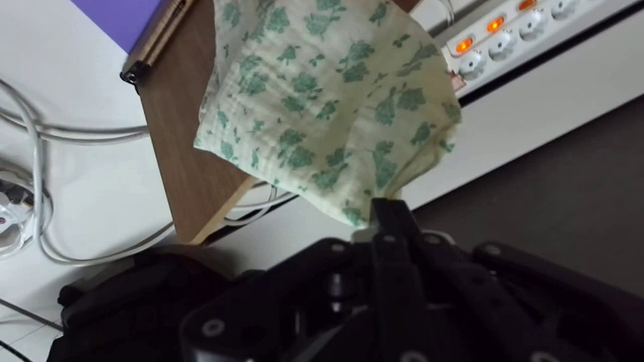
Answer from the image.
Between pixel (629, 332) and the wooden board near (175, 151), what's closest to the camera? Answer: pixel (629, 332)
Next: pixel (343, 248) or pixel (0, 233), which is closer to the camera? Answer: pixel (343, 248)
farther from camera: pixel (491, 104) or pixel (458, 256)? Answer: pixel (491, 104)
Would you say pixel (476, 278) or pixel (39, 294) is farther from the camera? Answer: pixel (39, 294)
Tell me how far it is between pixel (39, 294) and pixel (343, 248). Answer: 772 mm
